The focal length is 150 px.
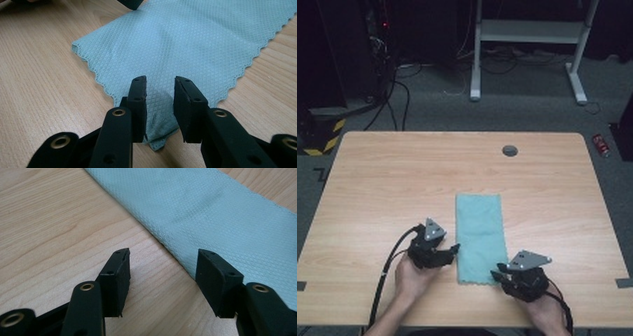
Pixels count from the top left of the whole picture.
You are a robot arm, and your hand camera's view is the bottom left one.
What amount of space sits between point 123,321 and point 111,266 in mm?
42

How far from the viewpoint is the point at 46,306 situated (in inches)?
3.79

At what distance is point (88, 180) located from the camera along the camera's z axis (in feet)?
0.527

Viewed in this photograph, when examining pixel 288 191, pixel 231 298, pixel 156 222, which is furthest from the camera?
pixel 288 191

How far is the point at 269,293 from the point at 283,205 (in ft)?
0.476

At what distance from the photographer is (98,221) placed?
0.437 feet

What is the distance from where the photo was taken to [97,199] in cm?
14.7

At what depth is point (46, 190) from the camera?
0.490 feet

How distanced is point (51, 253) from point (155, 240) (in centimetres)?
8.1

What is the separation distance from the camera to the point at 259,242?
0.131 m

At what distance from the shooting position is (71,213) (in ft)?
0.447

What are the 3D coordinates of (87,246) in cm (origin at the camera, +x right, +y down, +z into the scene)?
(-4.9, -0.5, 12.0)

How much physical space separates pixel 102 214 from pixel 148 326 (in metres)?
0.100

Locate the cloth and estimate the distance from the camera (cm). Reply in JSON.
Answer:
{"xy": [217, 213], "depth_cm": 14.6}

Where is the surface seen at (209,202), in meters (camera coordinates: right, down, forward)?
(0.062, -0.050, 0.153)

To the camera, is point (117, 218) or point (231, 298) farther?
point (117, 218)

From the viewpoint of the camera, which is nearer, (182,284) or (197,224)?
(182,284)

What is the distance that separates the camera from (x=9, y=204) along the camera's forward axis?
0.138 meters
